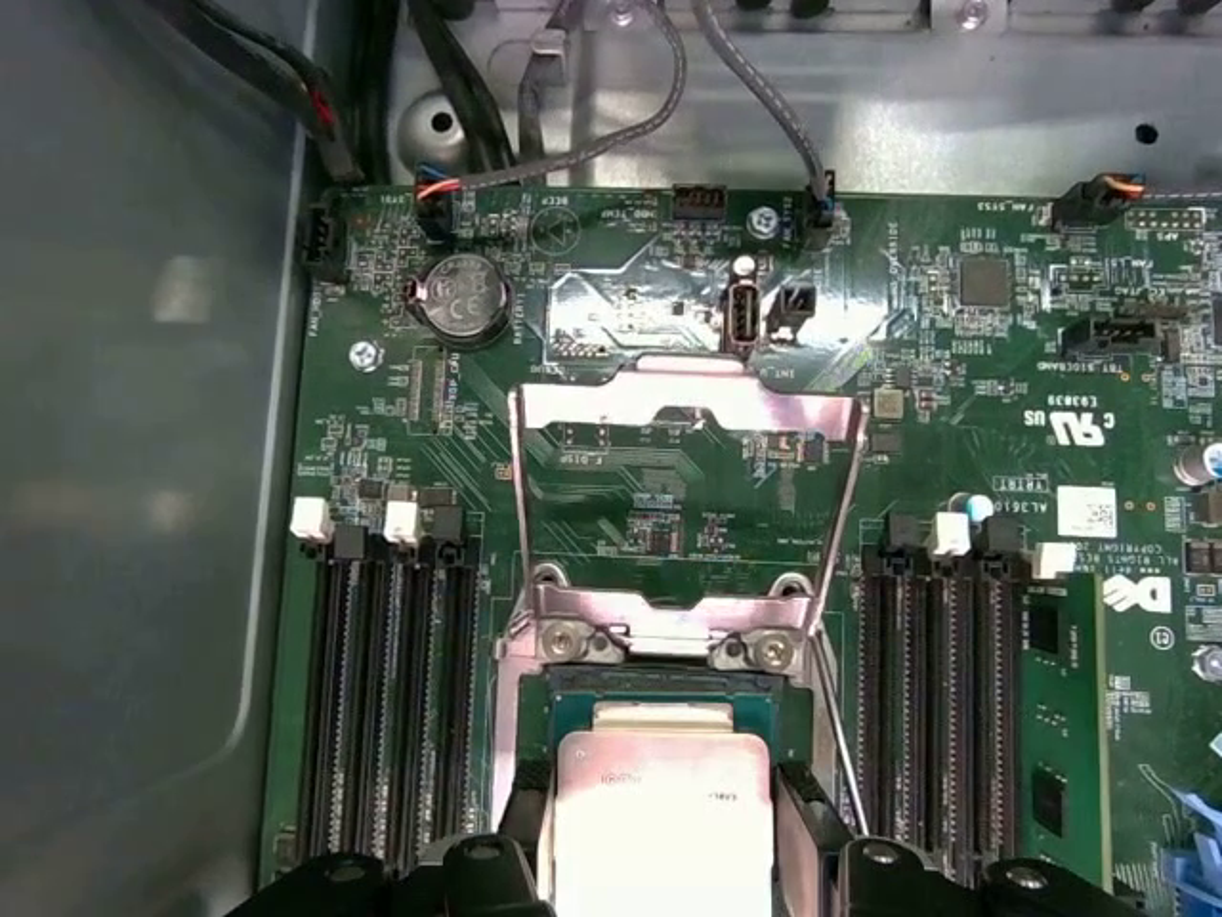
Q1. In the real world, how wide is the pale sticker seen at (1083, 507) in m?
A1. The breadth of the pale sticker seen at (1083, 507) is about 0.013 metres.

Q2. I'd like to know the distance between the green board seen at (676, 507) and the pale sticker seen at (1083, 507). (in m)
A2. Taking depth into account, the green board seen at (676, 507) and the pale sticker seen at (1083, 507) are 0.093 metres apart.

